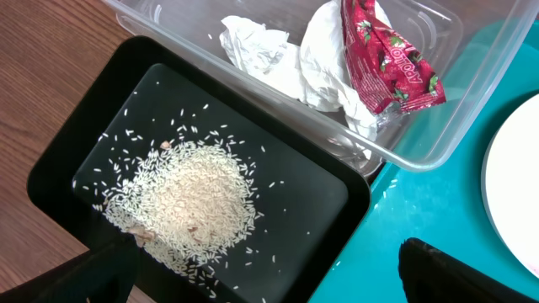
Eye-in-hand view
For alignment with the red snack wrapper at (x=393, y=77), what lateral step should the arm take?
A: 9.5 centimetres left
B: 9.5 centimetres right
B
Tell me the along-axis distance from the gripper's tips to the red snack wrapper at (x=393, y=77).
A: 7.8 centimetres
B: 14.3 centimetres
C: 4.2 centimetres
B
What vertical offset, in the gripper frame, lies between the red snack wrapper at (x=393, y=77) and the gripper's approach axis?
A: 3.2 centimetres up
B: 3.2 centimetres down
A
